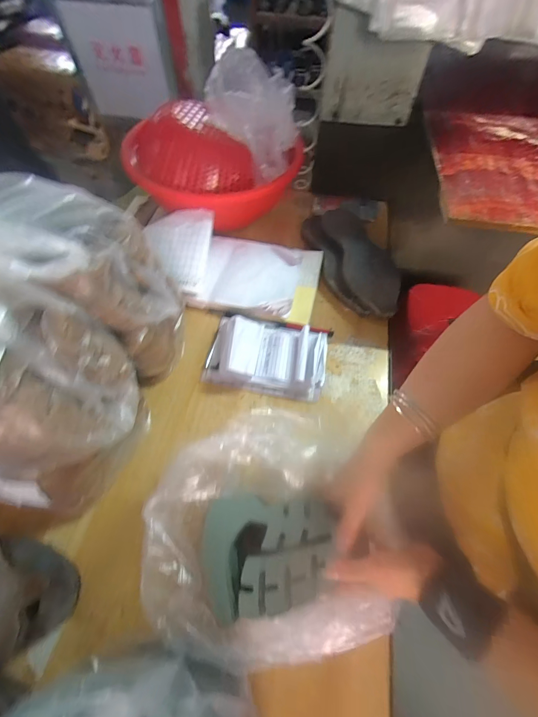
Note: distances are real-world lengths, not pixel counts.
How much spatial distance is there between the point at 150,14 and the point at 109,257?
207.0cm

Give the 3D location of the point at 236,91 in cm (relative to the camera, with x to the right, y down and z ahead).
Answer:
(-6.8, -55.6, 62.3)

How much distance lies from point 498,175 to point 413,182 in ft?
1.000

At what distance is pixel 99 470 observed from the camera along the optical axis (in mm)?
417

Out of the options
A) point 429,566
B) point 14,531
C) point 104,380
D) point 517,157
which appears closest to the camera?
point 429,566

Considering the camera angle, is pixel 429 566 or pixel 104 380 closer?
pixel 429 566

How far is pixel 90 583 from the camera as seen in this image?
1.315ft

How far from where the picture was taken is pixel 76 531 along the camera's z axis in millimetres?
428

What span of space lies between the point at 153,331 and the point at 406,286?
945 mm

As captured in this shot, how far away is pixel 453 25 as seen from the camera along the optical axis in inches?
18.99

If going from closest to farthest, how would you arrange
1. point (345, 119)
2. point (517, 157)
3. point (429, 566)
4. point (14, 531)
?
point (429, 566) → point (14, 531) → point (517, 157) → point (345, 119)

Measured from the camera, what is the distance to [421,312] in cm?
92.0

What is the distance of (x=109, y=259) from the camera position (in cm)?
37.7

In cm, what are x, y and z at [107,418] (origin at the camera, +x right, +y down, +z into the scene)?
(-20.1, 7.5, 37.6)

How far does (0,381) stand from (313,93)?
4.150 ft

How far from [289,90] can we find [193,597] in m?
1.011

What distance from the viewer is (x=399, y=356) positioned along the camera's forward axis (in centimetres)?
86.5

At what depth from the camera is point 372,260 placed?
0.656 metres

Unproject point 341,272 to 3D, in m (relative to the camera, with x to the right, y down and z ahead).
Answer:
(0.156, -0.184, 0.643)

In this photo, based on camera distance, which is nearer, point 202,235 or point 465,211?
point 465,211

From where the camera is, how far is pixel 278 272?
66.7 cm

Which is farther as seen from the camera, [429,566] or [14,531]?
[14,531]

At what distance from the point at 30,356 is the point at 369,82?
80.2 cm
